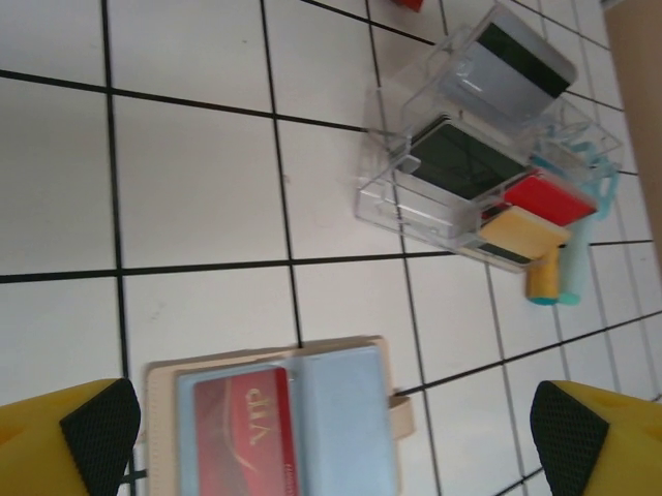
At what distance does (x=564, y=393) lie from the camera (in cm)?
8.2

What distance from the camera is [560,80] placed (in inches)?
10.70

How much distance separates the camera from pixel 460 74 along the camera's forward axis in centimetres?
25.5

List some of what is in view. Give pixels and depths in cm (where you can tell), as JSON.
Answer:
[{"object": "clear plastic tray", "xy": [388, 203]}, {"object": "card holder", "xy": [347, 413], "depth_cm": 25.2}]

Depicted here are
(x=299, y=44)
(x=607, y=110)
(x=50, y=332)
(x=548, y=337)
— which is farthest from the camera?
(x=607, y=110)

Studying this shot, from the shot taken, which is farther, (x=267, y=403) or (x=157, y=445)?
(x=267, y=403)

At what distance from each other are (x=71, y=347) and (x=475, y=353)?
0.290 metres

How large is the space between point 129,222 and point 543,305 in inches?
14.98

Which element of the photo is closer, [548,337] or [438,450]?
[438,450]

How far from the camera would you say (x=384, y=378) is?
274 mm

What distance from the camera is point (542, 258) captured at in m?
0.382

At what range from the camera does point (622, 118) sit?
60.4 centimetres

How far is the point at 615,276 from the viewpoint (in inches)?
19.95

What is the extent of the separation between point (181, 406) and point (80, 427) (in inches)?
5.73

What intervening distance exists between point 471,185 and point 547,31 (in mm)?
363

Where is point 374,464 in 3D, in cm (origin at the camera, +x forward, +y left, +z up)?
(25.5, -2.9, -13.4)

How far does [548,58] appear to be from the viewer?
0.260 meters

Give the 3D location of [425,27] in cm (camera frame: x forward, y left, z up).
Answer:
(38.2, -9.1, 21.0)
